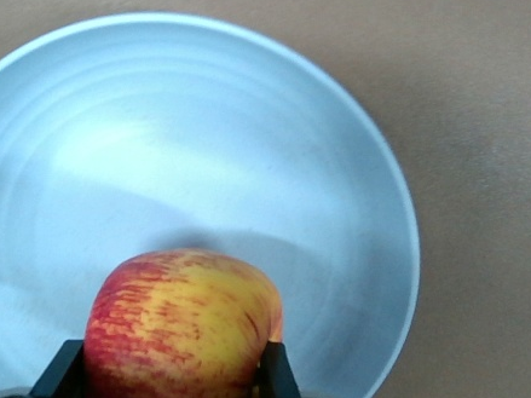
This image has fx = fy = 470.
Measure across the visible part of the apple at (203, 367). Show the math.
Real size ≈ 6.0 cm
Edge pixels: (85, 370), (288, 366)
Apparent size = √((288 − 85)² + (370 − 366)²) = 203 px
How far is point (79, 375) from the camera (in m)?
0.149
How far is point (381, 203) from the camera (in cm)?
17.5
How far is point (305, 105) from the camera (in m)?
0.170
